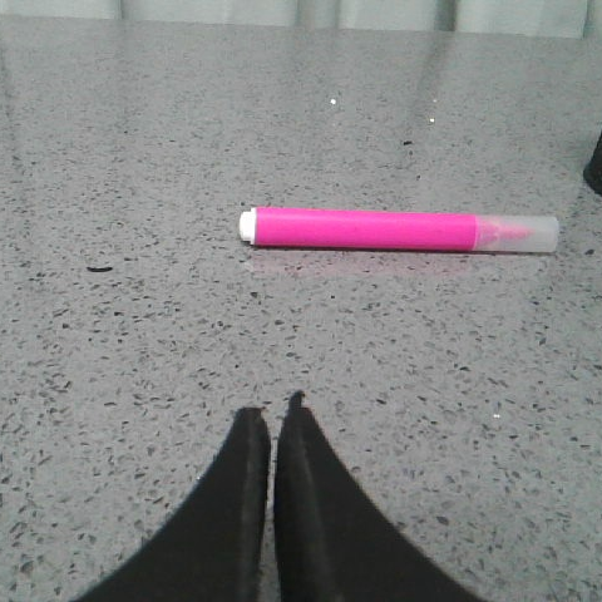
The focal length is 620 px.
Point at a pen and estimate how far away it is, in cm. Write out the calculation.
Position in the image: (400, 231)
Endpoints: (238, 226), (558, 236)
Span in pixels = √((558 − 238)² + (236 − 226)²) = 320 px
Real span ≈ 13.3 cm
Distance = focal length × real span ÷ span in pixels = 620 × 13.3 ÷ 320 = 25.8 cm
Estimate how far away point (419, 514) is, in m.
0.16
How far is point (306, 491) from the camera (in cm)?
8.3
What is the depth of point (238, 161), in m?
0.33
